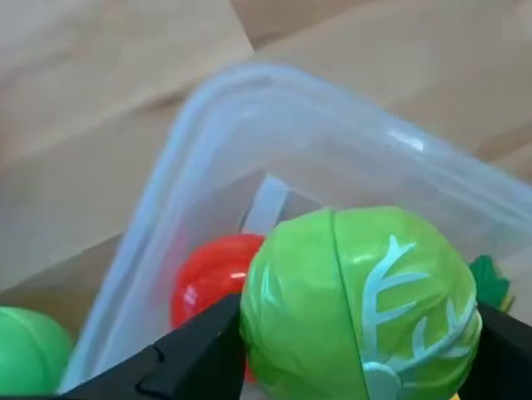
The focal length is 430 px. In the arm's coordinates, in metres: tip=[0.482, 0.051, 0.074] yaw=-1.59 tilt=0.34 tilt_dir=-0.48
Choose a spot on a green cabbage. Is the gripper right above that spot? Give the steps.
Green cabbage: pixel (361, 315)
Going straight down, the gripper lands at: (354, 314)
Gap right in the image ≈ -0.006 m
Gap up in the image ≈ 0.007 m
Image right, in the arm's axes = (cos(yaw), sin(yaw)) = (cos(-1.59), sin(-1.59)) = (-0.019, -1.000)
Image up, in the arm's axes = (-sin(yaw), cos(yaw)) = (1.000, -0.019)
Move = gap right × image right + gap up × image up = -0.006 × (-0.019, -1.000) + 0.007 × (1.000, -0.019) = (0.007, 0.006) m
Goal = tip + move = (0.482, 0.051) + (0.007, 0.006) = (0.489, 0.057) m
Length of the move = √(0.007² + 0.006²) = 0.009 m
Lined up (within 0.02 m)? 0.009 < 0.02, so yes
